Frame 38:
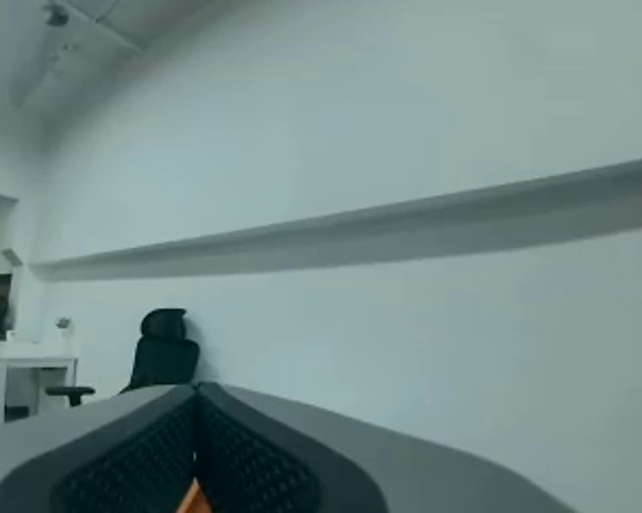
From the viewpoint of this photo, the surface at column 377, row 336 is 4.0 ft away.
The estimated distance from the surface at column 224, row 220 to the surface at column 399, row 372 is 3.1 ft.
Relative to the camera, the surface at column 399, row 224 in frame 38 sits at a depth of 4.1 ft.
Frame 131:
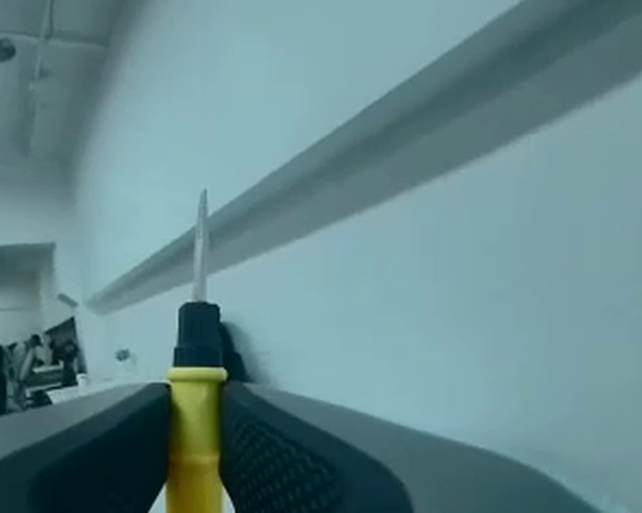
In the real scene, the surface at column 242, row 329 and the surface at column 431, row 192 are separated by 2.8 ft, point to point.
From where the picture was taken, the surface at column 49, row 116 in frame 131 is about 6.7 ft away.
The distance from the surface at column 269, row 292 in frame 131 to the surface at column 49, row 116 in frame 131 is 8.9 ft.
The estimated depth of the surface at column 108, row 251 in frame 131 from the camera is 6.2 ft.
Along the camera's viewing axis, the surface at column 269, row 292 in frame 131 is 3.8 ft out.
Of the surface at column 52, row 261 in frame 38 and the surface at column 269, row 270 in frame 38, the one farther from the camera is the surface at column 52, row 261 in frame 38.
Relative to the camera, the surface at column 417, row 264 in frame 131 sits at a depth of 2.7 ft.
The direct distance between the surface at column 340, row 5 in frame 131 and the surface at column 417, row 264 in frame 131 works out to 2.2 ft.
